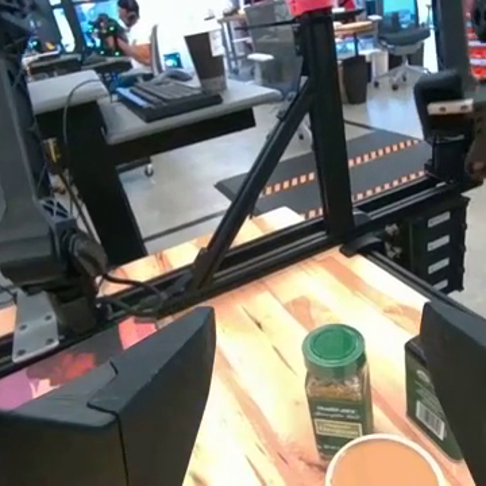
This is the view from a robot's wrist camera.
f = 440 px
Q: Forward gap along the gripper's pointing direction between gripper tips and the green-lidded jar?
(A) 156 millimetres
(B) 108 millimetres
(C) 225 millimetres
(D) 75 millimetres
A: A
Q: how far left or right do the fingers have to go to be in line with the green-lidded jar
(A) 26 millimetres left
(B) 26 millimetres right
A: B
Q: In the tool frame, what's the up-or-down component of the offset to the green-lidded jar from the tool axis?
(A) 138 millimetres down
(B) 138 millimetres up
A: A
